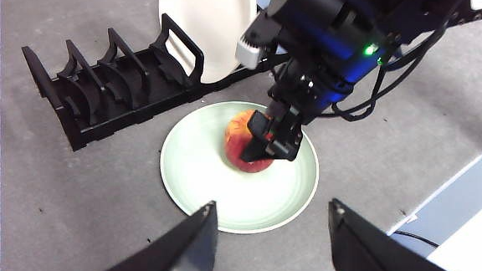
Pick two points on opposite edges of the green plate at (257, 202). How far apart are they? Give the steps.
Physical span: about 19.7 cm
Edges: (175, 126), (300, 211)
Apparent span = sqrt((300 - 175)^2 + (211 - 126)^2) = 151 px
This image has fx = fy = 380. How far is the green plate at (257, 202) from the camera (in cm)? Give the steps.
Depth = focal length * physical span / apparent span = 380 * 19.7 / 151 = 49.6 cm
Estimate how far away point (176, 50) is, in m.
0.594
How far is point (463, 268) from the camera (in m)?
0.467
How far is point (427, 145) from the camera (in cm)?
58.4
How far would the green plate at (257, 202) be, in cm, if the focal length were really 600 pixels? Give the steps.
Depth = focal length * physical span / apparent span = 600 * 19.7 / 151 = 78.3 cm
